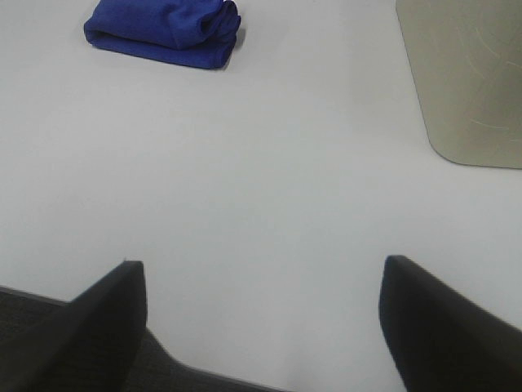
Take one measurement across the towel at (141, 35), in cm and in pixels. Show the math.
Real size ≈ 18.1 cm
Edge pixels: (85, 35), (236, 35)
Apparent size = 236 - 85 = 151 px
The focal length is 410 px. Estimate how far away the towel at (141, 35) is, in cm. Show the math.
Depth = focal length × real size / apparent size = 410 × 18.1 / 151 = 49.1 cm
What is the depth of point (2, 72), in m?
0.49
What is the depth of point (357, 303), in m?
0.35
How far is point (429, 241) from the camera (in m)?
0.38
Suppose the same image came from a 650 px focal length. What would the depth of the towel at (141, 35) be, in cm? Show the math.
Depth = focal length × real size / apparent size = 650 × 18.1 / 151 = 77.9 cm
